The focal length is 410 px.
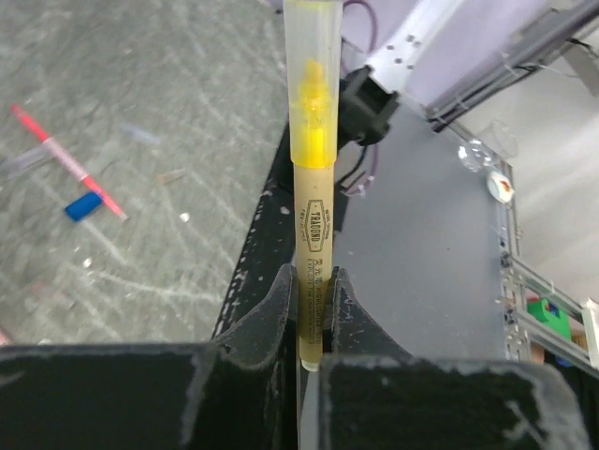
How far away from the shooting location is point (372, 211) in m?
0.619

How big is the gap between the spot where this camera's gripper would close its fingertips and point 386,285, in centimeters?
44.6

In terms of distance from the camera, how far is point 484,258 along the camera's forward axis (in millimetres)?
743

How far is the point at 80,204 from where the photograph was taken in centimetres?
39.2

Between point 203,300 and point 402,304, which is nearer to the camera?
point 203,300

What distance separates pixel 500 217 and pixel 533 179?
0.465 m

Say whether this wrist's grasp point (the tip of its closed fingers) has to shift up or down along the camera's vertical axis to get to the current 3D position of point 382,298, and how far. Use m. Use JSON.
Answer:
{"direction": "down", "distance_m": 0.085}

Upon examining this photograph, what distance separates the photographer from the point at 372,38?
74.9 cm

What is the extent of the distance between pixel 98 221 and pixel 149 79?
0.195m

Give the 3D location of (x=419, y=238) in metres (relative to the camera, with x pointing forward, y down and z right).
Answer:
(0.658, 0.023, 0.201)

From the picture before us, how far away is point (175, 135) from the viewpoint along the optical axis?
490mm

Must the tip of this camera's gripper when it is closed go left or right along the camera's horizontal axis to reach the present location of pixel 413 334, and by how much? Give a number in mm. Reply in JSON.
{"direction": "right", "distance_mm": 156}

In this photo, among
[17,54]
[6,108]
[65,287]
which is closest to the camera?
[65,287]

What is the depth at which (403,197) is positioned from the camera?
67.6 centimetres

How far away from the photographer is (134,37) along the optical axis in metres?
0.513

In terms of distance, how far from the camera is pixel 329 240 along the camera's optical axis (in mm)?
119

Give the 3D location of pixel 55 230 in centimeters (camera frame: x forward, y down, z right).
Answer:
(38.5, 0.5, -21.9)

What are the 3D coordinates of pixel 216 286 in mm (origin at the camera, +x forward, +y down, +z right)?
(444, 66, -88)

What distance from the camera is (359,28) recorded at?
29.13 inches

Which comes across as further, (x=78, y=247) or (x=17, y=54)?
(x=17, y=54)

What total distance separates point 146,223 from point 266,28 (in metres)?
0.401

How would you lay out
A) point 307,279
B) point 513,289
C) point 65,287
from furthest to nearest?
point 513,289 → point 65,287 → point 307,279

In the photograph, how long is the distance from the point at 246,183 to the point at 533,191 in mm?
1085

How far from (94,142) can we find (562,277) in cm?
186.7

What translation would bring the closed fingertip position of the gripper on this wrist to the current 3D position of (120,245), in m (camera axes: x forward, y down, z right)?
(0.260, 0.001, -0.181)

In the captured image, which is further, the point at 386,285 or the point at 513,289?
the point at 513,289

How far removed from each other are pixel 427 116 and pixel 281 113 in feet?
1.235
